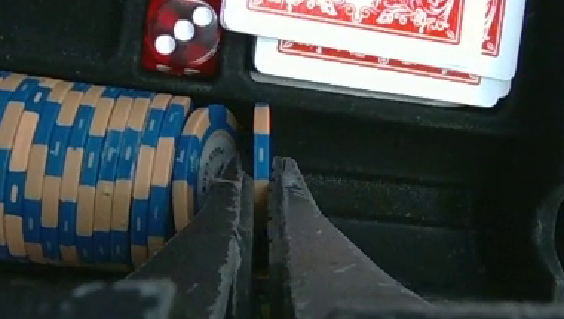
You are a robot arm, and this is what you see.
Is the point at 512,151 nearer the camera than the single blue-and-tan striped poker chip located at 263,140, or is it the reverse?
single blue-and-tan striped poker chip located at 263,140
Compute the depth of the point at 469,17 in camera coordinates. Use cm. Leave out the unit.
15.4
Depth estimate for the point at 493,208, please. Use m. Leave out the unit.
0.174
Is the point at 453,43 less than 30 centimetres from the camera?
Yes
